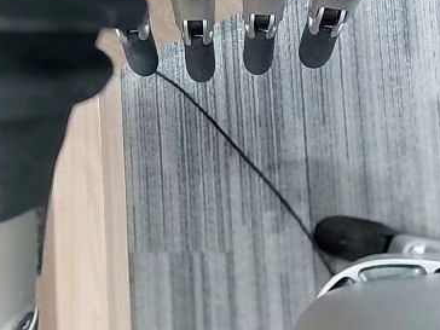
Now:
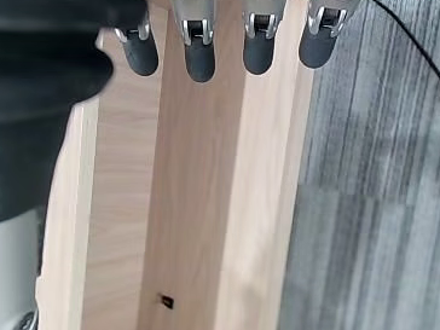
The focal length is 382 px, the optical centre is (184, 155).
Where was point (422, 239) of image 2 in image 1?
[244, 282]
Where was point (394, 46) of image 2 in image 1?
[186, 111]
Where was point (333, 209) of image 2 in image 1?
[166, 272]
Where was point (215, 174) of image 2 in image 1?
hidden
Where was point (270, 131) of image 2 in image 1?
[90, 206]
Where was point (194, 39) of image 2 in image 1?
on the gripper
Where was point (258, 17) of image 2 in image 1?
on the gripper
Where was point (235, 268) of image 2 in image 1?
out of view
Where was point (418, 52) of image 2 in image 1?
[205, 115]
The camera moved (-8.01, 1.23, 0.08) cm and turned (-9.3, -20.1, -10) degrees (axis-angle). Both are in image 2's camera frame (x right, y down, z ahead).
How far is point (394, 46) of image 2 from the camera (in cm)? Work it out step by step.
Match in image 1: (186, 111)
Lens distortion: small
Without the rotation = (186, 111) rotated by (9.3, 20.1, 10) degrees = (343, 54)
Disparity in x = 343 - 394 = -51 px
Pixels from centre = 343 - 184 = 159 px
Depth = (focal length * move right - pixels from centre * move ahead) / disparity = (382 * (-8.01) - 159 * 0.08) / (-51) = (-3059.82 - 12.72) / (-51) = -3072.54 / (-51) = 60.2 cm
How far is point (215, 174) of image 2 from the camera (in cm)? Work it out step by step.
Match in image 1: hidden, so can't triangulate
Depth ≈ 74.5 cm
